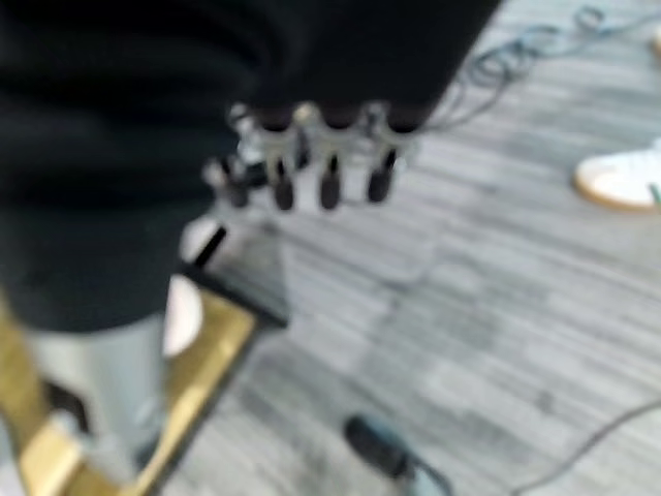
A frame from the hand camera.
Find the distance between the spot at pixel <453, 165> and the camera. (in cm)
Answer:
72.8 cm
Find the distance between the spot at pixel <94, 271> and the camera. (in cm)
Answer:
8.4 cm
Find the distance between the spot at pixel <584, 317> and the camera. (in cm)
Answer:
55.5 cm
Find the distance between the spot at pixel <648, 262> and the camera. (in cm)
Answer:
55.8 cm
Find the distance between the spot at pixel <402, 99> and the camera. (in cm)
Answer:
9.4 cm
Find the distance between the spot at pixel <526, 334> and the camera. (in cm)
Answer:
56.9 cm
